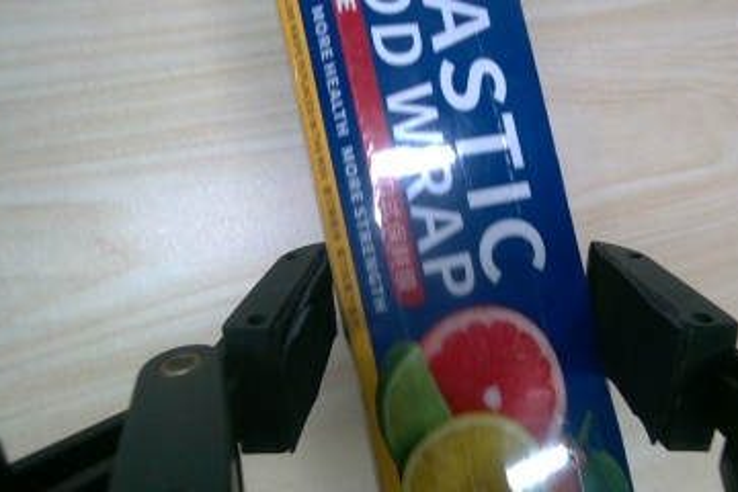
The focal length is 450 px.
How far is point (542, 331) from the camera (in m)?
0.083
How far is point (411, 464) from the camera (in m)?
0.076
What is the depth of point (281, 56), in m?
0.138
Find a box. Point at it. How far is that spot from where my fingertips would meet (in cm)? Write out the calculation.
Where the fingertips would meet: pixel (454, 275), depth ≈ 11.4 cm
Box: pixel (462, 290), depth ≈ 8.2 cm
Forward = object depth - fingertip depth = 8.2 - 11.4 = -3.2 cm
Right of the fingertips ≈ -0.1 cm
Down from the fingertips ≈ 0.1 cm
Total distance = √(forward² + right² + down²) = √((-3.2)² + (-0.1)² + 0.1²) = 3.2 cm
